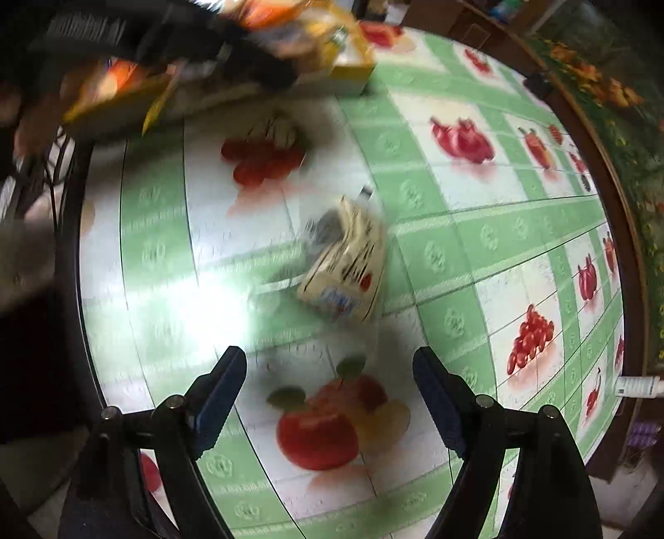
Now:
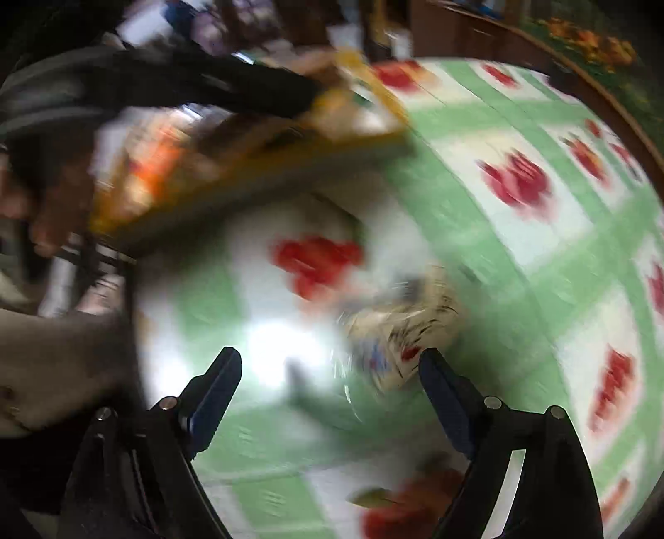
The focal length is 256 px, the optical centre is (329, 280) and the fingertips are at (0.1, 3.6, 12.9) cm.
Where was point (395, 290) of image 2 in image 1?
[330, 197]
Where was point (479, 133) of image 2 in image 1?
[438, 97]
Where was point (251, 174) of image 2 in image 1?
[221, 81]
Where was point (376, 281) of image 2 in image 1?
[314, 186]
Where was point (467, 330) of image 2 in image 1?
[391, 242]
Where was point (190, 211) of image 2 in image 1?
[155, 109]
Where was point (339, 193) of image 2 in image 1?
[296, 109]
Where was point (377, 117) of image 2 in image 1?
[345, 57]
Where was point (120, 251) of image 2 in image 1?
[78, 144]
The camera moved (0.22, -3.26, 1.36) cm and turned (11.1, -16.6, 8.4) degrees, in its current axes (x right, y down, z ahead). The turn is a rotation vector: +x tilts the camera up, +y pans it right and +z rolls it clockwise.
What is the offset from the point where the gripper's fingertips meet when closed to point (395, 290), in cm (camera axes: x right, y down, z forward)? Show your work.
Same point in image 1: (330, 197)
Lens distortion: too large to triangulate
Depth by eye ≈ 14.8 cm
Right of the camera ≈ 4.0 cm
Down from the camera ≈ 0.6 cm
Offset = (right, down, depth) - fingertips = (4.0, 0.6, 14.8) - (0.1, 3.6, 12.9) = (3.9, -3.0, 1.9) cm
Is that point where the fingertips would close? no
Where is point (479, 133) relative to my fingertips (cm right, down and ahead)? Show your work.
Same point in image 1: (438, 97)
Lens distortion: too large to triangulate
Depth by eye ≈ 18.5 cm
Right of the camera ≈ 14.4 cm
Down from the camera ≈ -14.1 cm
Offset = (right, down, depth) - fingertips = (14.4, -14.1, 18.5) - (0.1, 3.6, 12.9) = (14.3, -17.7, 5.6) cm
Is that point where the fingertips would close? no
